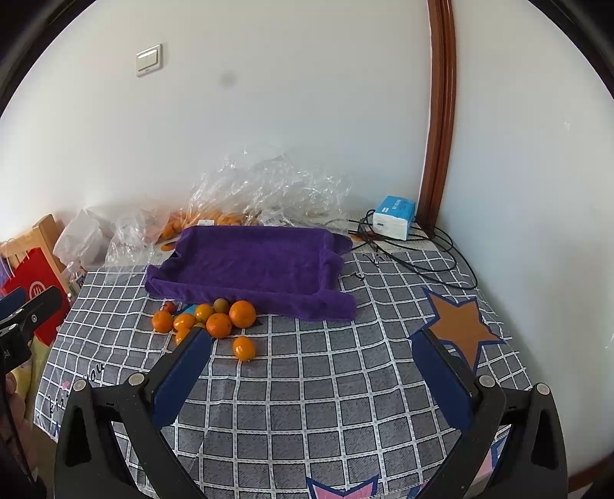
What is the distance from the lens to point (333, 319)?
0.358m

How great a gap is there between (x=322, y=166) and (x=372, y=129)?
171 millimetres

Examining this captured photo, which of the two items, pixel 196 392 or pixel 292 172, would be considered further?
pixel 292 172

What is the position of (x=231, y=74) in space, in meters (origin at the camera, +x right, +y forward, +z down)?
(-0.201, 0.435, -0.472)

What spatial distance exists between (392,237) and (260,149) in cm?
40.4

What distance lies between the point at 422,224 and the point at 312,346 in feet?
1.742

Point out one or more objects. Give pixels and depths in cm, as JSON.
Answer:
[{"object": "tissue pack", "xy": [395, 217], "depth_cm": 52.3}, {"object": "checked tablecloth", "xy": [307, 402], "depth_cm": 25.3}, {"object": "small red fruit", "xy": [168, 306], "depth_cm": 35.3}, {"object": "purple towel", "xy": [250, 265], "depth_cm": 46.1}]

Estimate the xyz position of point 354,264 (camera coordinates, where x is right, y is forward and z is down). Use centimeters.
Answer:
(8.4, 46.4, 0.6)

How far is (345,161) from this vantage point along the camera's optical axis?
0.599 meters

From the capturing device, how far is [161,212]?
557 mm

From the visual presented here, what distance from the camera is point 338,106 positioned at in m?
0.512

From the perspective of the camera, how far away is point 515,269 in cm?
34.9

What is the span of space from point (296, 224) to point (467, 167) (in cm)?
46.3

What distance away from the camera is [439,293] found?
1.298ft

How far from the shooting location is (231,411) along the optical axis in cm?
23.7

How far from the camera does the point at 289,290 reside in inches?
16.00

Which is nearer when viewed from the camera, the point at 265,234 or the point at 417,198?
the point at 265,234

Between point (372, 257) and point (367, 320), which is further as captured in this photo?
point (372, 257)
